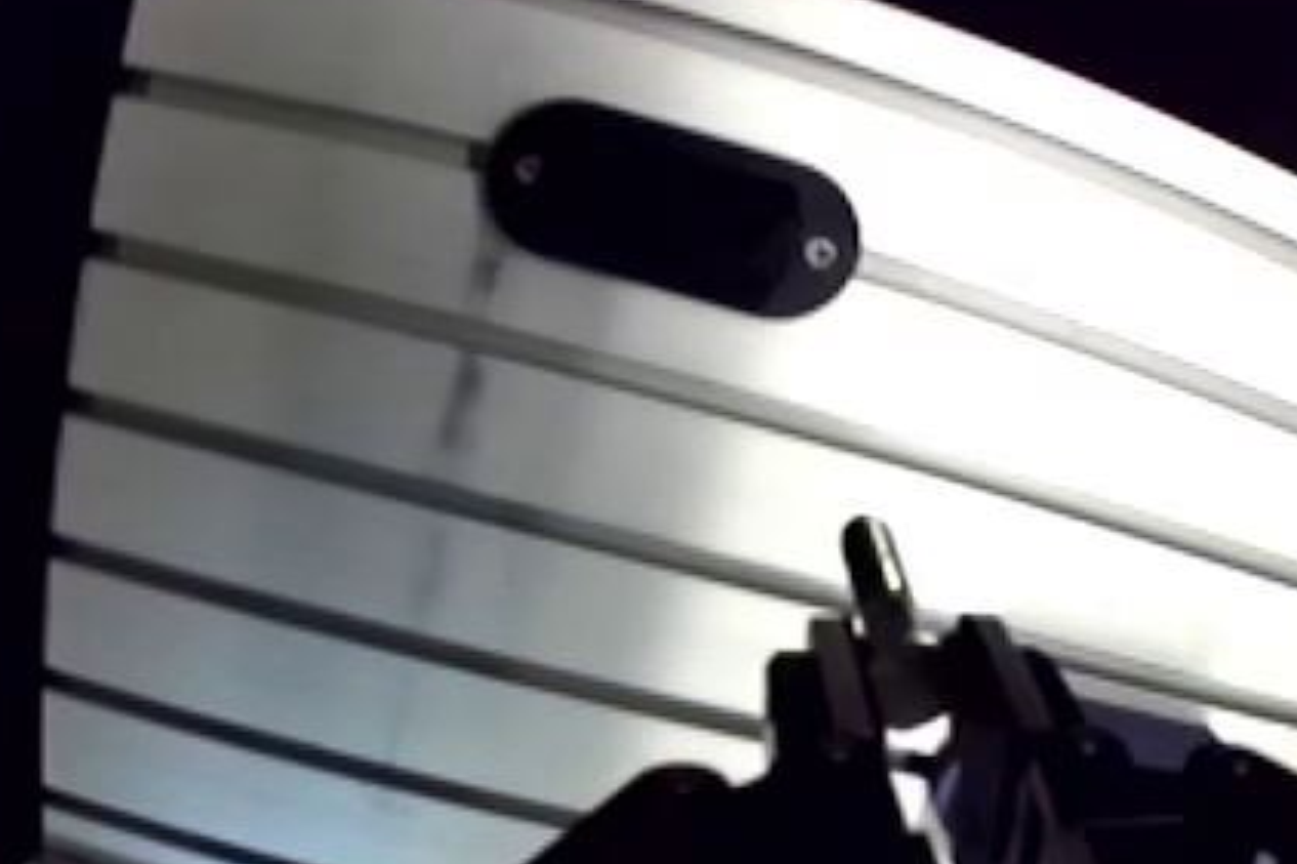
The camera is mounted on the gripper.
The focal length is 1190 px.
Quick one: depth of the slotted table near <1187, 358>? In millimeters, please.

341

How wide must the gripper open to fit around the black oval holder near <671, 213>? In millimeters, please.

44

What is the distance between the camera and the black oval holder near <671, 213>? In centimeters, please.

30.9

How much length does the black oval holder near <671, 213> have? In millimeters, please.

107

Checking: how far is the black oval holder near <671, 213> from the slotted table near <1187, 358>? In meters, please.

0.165

